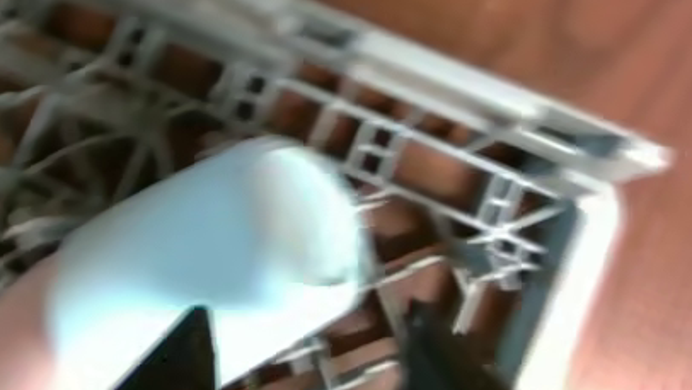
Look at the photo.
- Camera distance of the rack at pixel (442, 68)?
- The depth is 188 mm.
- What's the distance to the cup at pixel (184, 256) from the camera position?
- 150 mm or so.
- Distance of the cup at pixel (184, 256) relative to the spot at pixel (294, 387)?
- About 154 mm.
